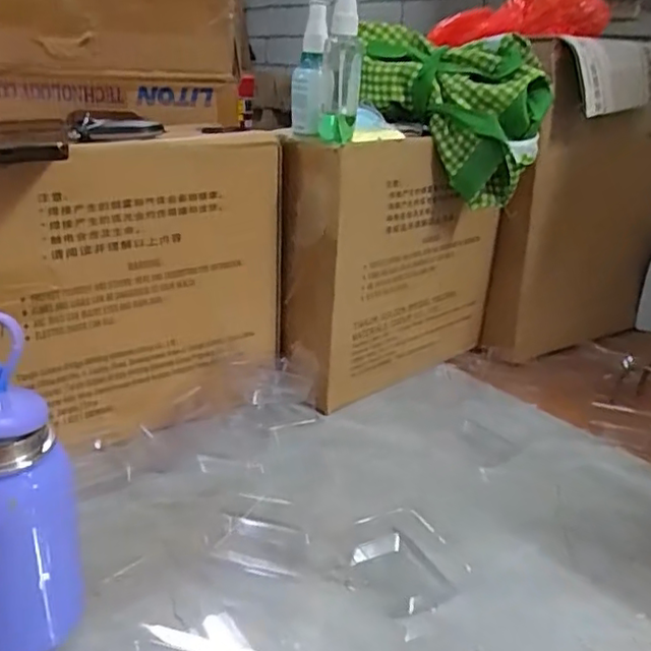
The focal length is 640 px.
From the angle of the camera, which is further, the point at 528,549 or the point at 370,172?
the point at 370,172

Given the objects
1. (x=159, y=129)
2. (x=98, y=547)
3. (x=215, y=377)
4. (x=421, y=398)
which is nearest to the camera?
(x=98, y=547)

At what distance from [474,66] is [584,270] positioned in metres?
0.35

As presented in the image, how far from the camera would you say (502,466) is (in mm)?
608

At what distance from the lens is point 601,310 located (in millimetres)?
928

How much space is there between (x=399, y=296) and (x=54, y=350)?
0.35 m

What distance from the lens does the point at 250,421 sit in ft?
2.11

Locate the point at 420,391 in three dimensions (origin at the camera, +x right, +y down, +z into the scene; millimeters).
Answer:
(105, 72, 727)

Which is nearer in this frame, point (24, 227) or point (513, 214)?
point (24, 227)

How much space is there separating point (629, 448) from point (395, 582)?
322 mm

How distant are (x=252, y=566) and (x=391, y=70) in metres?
0.49

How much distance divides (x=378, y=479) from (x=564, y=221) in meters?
0.45

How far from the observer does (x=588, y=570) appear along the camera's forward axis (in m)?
0.50

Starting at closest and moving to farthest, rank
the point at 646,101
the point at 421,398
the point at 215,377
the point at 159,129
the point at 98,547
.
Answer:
1. the point at 98,547
2. the point at 159,129
3. the point at 215,377
4. the point at 421,398
5. the point at 646,101

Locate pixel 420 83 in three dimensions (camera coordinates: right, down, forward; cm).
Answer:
(9.9, -25.1, 66.1)

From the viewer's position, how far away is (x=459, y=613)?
1.473 feet

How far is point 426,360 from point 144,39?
0.50 meters

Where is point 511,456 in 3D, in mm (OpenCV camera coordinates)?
(174, 122, 624)

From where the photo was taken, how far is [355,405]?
69.7cm

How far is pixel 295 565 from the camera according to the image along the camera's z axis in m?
0.47

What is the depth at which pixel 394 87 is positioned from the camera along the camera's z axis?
2.194ft

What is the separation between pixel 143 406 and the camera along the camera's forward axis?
1.988ft

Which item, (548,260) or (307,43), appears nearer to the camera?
(307,43)
